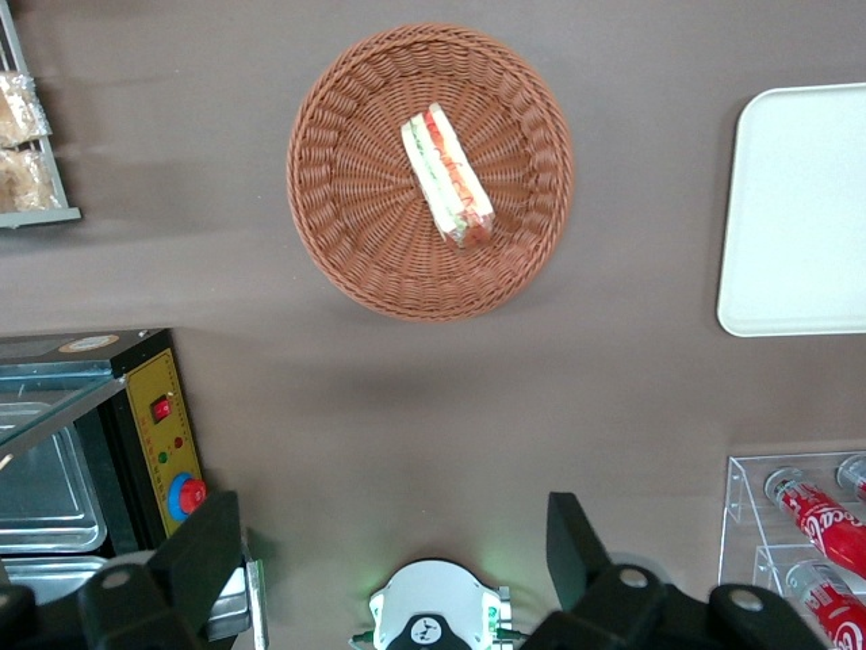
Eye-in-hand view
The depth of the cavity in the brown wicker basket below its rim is 4.7 centimetres.
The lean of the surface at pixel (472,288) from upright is 47 deg.
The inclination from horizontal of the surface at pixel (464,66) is 60 deg.
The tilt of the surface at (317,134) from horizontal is 58 deg.
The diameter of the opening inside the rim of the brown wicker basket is 27.7 centimetres.
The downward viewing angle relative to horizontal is 73 deg.
